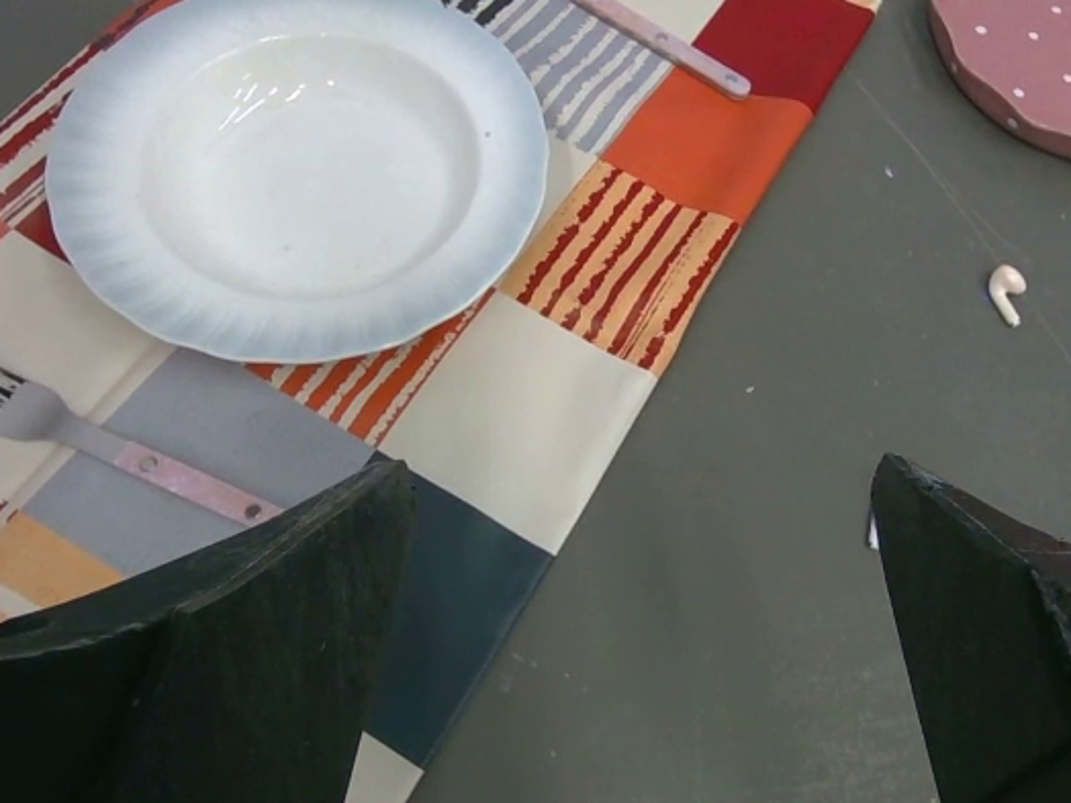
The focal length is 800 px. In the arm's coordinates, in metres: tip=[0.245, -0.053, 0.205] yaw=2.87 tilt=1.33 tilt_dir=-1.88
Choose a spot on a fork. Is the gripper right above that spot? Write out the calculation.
Fork: at (113, 448)
Where the gripper would land: (581, 633)
Gap right in the picture ~ -0.193 m
Gap up in the picture ~ 0.066 m
Picture right, in the arm's axes = (cos(yaw), sin(yaw)) = (cos(2.87), sin(2.87)) = (-0.963, 0.268)
Picture up, in the arm's axes = (-sin(yaw), cos(yaw)) = (-0.268, -0.963)
Move = gap right * picture right + gap up * picture up = -0.193 * (-0.963, 0.268) + 0.066 * (-0.268, -0.963) = (0.168, -0.115) m
Target = tip + move = (0.245, -0.053) + (0.168, -0.115) = (0.413, -0.168) m
Distance to move = sqrt(0.168**2 + (-0.115)**2) = 0.204 m
Lined up (within 0.02 m)? 0.204 >= 0.02, so no
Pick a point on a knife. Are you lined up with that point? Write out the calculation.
Knife: at (624, 25)
Where the gripper would land: (581, 633)
Gap right in the picture ~ 0.012 m
Gap up in the picture ~ 0.327 m
Picture right, in the arm's axes = (cos(yaw), sin(yaw)) = (cos(2.87), sin(2.87)) = (-0.963, 0.268)
Picture up, in the arm's axes = (-sin(yaw), cos(yaw)) = (-0.268, -0.963)
Move = gap right * picture right + gap up * picture up = 0.012 * (-0.963, 0.268) + 0.327 * (-0.268, -0.963) = (-0.099, -0.312) m
Target = tip + move = (0.245, -0.053) + (-0.099, -0.312) = (0.146, -0.365) m
Distance to move = sqrt((-0.099)**2 + (-0.312)**2) = 0.327 m
Lined up (within 0.02 m)? 0.327 >= 0.02, so no
